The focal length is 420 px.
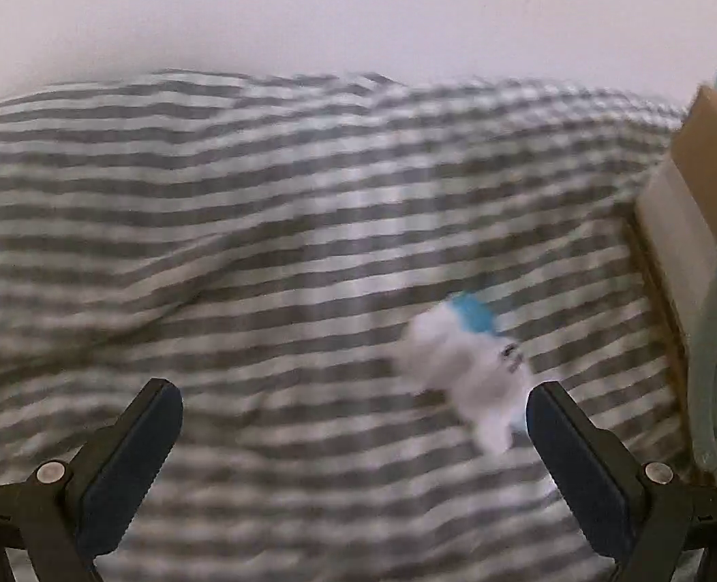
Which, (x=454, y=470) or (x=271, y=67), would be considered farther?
(x=271, y=67)

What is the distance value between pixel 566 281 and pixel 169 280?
0.195 metres

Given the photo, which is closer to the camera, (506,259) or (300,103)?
(506,259)

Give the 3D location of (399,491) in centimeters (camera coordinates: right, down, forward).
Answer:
(1.6, 8.0, 15.2)

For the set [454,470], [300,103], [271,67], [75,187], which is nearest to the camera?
[454,470]

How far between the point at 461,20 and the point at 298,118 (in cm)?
14.1

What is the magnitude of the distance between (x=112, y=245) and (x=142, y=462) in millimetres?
148

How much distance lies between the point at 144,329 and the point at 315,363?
0.278 feet

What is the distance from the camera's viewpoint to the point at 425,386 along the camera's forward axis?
0.578 feet

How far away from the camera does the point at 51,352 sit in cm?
16.1

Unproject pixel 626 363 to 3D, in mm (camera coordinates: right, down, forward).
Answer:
(129, 37, 171)

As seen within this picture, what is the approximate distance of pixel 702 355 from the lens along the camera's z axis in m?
0.152

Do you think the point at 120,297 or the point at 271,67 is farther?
the point at 271,67

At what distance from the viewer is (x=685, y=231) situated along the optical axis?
16.2cm

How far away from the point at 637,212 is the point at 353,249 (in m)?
0.167

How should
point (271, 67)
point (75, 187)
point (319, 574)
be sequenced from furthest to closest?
point (271, 67)
point (75, 187)
point (319, 574)

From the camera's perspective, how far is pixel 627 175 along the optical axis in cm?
20.7

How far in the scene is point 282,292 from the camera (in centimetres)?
19.8

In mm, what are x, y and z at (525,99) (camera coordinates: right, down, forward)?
(110, -123, 238)

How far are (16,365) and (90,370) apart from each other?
0.043 m

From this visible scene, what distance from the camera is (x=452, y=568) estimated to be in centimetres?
13.1

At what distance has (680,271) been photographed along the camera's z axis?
17.0cm

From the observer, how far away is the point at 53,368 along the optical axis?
0.535 feet
